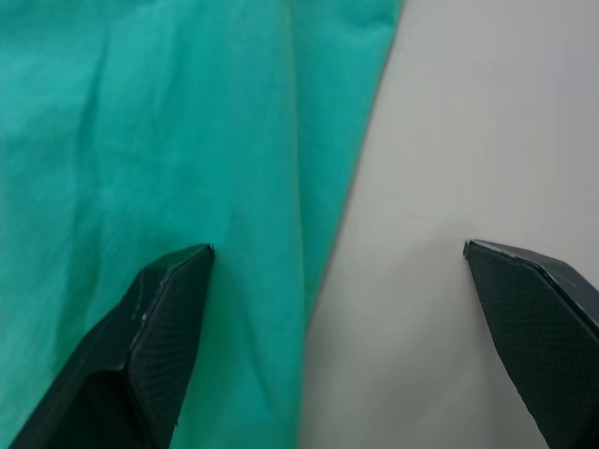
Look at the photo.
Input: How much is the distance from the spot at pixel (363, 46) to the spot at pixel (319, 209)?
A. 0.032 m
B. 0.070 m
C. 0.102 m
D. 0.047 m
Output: D
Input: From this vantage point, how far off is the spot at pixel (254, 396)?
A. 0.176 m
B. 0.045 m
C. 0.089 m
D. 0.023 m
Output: C
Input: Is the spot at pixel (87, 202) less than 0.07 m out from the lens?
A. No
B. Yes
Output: A
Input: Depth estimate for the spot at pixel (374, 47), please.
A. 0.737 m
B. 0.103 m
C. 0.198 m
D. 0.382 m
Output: B
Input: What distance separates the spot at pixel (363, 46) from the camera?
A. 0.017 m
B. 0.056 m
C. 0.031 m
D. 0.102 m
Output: D
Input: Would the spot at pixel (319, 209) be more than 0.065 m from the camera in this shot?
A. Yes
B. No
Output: A
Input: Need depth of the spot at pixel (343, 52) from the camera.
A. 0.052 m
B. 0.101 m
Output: B
